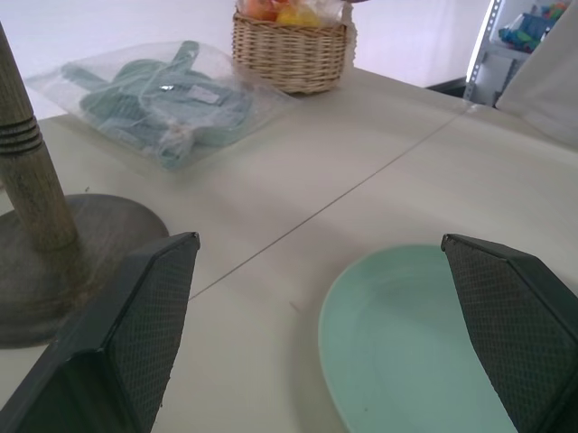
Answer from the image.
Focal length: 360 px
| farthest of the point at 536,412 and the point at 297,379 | The point at 297,379. |
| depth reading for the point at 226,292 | 27.0 centimetres. |
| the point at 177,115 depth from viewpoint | 42.5 centimetres. |
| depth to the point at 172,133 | 40.6 centimetres. |
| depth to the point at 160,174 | 39.5 centimetres. |
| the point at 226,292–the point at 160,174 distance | 18.9 centimetres. |
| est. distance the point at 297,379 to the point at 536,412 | 16.8 centimetres. |
